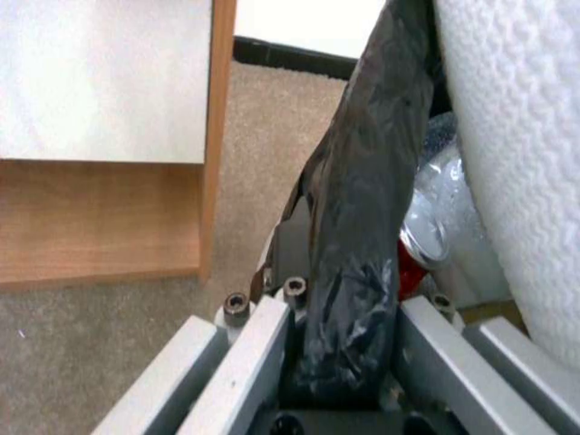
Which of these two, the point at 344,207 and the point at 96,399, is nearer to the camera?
the point at 344,207

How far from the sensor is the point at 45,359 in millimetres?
429

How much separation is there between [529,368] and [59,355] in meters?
0.56

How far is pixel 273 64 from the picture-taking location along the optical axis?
71.6 centimetres

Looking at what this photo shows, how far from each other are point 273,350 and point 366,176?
0.04 meters

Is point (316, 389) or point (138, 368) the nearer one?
point (316, 389)

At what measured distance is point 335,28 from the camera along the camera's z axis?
0.67 m

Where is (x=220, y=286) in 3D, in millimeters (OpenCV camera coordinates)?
(-123, 93, 533)

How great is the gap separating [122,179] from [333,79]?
0.53 metres

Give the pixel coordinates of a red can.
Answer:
(417, 259)

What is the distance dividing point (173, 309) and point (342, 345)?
18.82 inches

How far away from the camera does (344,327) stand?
7.7 cm

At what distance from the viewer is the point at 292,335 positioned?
0.09 m

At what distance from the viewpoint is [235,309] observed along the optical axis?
0.09 metres

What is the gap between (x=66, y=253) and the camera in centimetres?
42.6

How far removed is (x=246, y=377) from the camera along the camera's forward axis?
66 mm

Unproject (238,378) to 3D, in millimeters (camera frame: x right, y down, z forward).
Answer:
(-11, 27, 66)

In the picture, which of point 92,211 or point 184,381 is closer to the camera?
point 184,381
